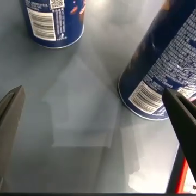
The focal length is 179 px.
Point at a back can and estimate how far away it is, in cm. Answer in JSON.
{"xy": [51, 22], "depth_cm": 16.1}
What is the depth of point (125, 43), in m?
0.200
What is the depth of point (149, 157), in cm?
15.2
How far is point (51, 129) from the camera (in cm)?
15.4
